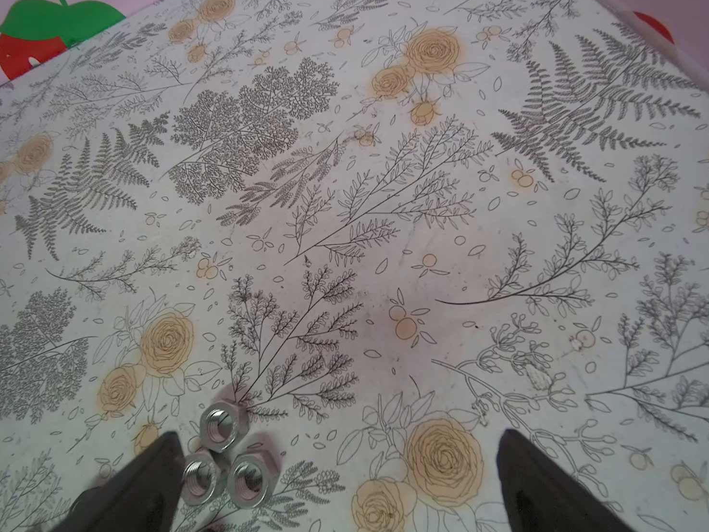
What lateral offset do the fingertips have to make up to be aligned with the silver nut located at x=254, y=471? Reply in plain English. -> The lateral offset of the silver nut located at x=254, y=471 from the gripper fingertips is 4.9 cm left.
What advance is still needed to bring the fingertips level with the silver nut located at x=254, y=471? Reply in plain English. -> For the fingertips to be even with the silver nut located at x=254, y=471, the arm must advance 5.2 cm.
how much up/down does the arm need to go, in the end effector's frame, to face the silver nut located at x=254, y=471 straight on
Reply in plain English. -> In the gripper frame, the vertical correction needed to align with the silver nut located at x=254, y=471 is 8.8 cm down.
